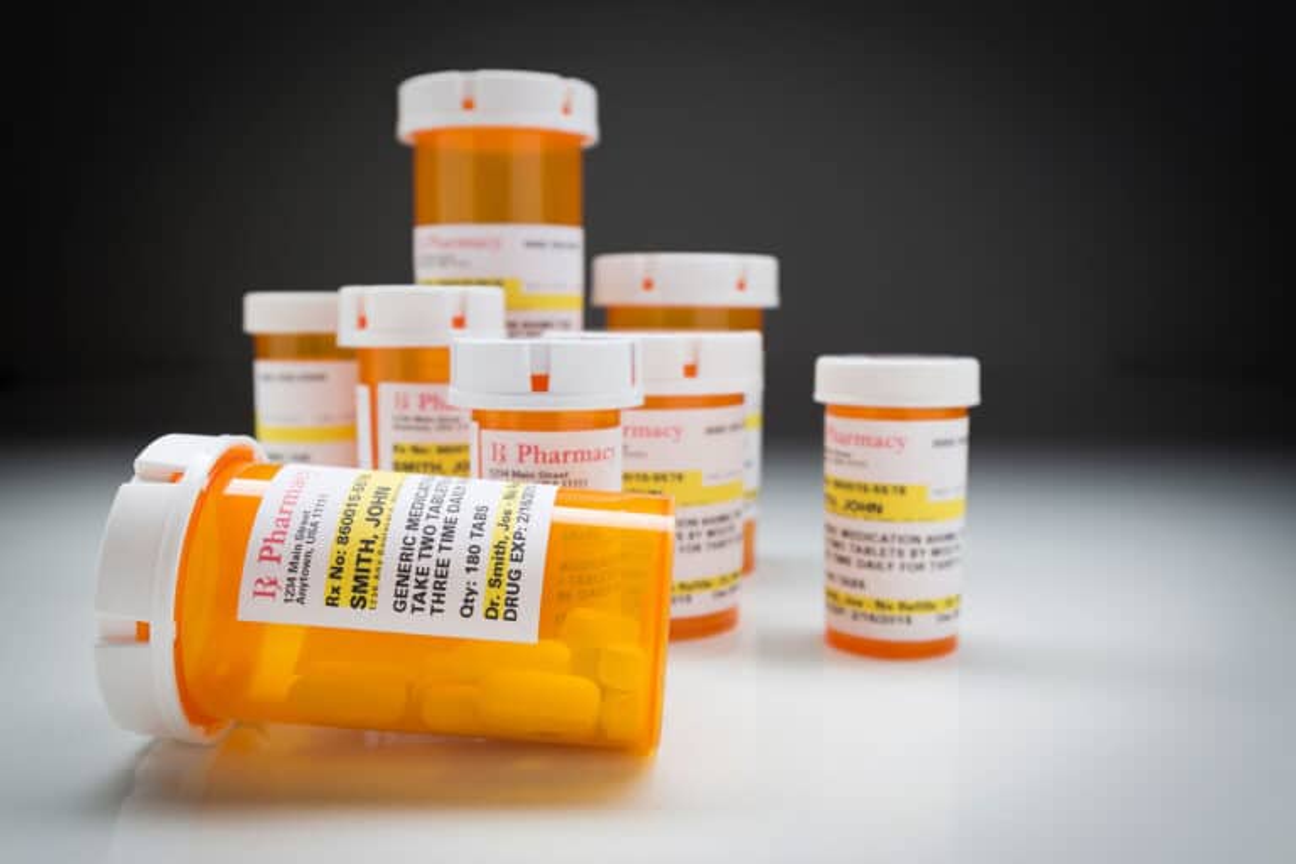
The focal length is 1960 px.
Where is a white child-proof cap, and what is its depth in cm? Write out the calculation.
Position in the image: (152, 581)
Endpoints: (132, 729), (172, 436)
Apparent span = √((172 - 132)² + (729 - 436)²) = 296 px
Physical span ≈ 4.1 cm
Depth = focal length · physical span / apparent span = 1960 · 4.1 / 296 = 27.1 cm
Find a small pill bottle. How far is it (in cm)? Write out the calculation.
Position in the image: (378, 603)
Endpoints: (100, 577), (662, 623)
Apparent span = √((662 - 100)² + (623 - 577)²) = 564 px
Physical span ≈ 8.0 cm
Depth = focal length · physical span / apparent span = 1960 · 8.0 / 564 = 27.8 cm
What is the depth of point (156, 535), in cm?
27.0
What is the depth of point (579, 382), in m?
0.313
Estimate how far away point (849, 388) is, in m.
0.333
